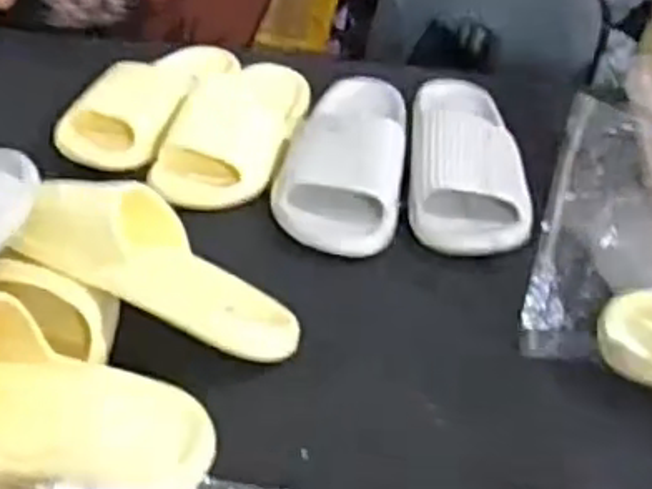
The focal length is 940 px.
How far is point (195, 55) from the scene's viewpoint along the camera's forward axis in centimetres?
104.5

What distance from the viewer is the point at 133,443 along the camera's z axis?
585mm

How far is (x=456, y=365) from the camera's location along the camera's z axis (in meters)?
0.698

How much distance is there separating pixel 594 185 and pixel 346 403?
0.268m

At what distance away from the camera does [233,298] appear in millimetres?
727

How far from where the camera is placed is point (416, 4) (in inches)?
62.50

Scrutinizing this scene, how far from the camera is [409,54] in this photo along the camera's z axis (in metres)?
1.609

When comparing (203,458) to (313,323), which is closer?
(203,458)

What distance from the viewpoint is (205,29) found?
1561 millimetres

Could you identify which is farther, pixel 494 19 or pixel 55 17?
pixel 494 19

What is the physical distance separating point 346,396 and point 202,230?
22.4 cm

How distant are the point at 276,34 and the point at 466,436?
6.113 feet

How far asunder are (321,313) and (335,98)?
32.7 cm

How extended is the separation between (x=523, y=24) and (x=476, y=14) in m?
0.088

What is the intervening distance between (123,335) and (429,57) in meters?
0.987

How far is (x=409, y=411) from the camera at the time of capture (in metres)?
0.685

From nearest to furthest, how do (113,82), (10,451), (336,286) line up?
(10,451) < (336,286) < (113,82)

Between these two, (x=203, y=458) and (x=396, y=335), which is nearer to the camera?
(x=203, y=458)

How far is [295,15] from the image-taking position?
2.387m

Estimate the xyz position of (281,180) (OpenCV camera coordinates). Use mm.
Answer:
(-40, -58, 852)

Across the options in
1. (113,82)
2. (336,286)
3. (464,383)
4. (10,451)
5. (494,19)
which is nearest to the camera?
(10,451)

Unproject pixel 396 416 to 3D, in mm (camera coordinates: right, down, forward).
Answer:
(51, 125, 685)

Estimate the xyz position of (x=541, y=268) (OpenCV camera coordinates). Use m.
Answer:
(0.168, 0.019, 0.736)
